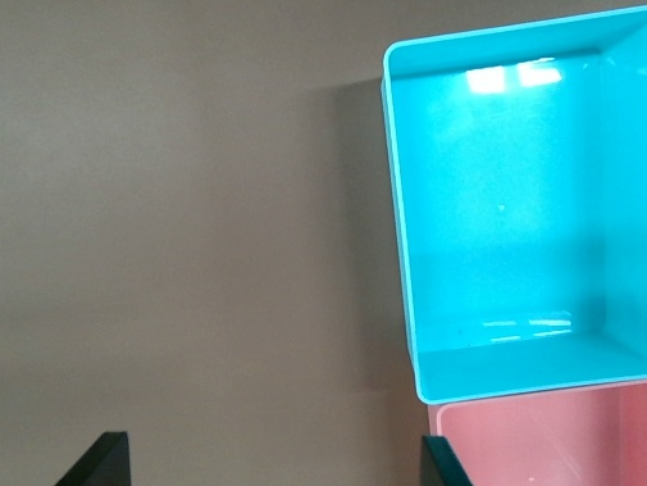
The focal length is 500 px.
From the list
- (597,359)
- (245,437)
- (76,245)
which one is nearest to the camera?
(597,359)

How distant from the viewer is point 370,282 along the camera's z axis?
1.760 ft

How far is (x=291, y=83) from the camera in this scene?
50.4 centimetres

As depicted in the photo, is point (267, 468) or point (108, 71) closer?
point (108, 71)

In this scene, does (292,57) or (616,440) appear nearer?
(292,57)

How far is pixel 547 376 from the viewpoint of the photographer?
465mm

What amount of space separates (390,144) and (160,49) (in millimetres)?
247

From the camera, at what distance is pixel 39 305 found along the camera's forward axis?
0.534m

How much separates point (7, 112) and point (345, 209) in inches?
14.24

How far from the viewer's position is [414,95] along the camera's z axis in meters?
0.509

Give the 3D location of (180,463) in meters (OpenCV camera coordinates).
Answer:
(-0.169, 0.260, 0.566)

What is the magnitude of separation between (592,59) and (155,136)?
1.467ft

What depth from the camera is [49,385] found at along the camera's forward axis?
0.548 metres

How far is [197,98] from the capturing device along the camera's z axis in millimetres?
504

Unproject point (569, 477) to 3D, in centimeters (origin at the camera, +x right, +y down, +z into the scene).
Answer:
(29.1, 27.7, 57.5)

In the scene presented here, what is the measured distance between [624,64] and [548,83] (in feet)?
0.214

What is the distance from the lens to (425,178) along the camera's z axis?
52.3 centimetres

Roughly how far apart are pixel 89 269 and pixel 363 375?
32.3 centimetres

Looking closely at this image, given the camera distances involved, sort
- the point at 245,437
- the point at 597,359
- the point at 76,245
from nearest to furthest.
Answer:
the point at 597,359 → the point at 76,245 → the point at 245,437

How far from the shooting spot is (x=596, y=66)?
508mm

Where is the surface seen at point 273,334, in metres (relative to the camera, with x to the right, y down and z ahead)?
(-0.055, 0.101, 0.543)

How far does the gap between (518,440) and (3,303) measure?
1.978 ft
